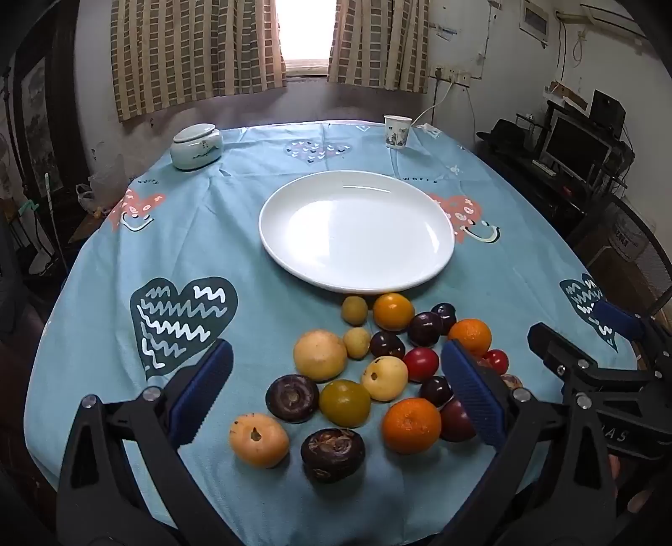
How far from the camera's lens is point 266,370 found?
0.212 m

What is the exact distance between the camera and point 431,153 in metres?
0.590

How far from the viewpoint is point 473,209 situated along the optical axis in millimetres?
412

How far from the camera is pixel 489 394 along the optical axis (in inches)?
2.67

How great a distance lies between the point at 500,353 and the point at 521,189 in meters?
1.130

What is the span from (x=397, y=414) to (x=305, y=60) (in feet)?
4.302

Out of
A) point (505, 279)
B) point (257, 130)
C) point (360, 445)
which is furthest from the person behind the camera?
point (257, 130)

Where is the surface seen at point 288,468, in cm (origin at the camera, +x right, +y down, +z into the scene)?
(-3.6, 15.3, 15.0)

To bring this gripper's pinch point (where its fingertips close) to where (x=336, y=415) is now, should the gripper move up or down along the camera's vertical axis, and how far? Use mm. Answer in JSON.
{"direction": "down", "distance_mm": 75}

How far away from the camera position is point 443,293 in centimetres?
28.2

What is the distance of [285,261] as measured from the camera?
0.284 m

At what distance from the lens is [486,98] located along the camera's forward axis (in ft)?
3.432

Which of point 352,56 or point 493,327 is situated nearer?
point 493,327

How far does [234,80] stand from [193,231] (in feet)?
2.826

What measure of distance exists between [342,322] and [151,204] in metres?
0.424

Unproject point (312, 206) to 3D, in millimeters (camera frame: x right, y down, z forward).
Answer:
(-35, -90, 381)

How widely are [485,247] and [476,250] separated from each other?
2.1 centimetres

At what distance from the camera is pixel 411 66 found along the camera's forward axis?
0.849 m

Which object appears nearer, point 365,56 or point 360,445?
point 360,445

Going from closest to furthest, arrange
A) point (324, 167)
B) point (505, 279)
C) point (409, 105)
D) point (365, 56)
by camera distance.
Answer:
point (505, 279) < point (324, 167) < point (365, 56) < point (409, 105)

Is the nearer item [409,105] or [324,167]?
[324,167]

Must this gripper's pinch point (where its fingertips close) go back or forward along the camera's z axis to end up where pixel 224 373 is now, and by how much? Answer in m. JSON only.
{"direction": "back", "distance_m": 0.036}

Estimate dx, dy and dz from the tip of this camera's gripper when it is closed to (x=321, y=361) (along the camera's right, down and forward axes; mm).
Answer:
(-12, 41, 67)

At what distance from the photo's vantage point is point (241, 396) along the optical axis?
0.192 metres

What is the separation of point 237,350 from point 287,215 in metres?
0.203

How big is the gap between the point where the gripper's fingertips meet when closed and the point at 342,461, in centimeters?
9.6

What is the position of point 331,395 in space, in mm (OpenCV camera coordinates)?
(-3, 95, 173)
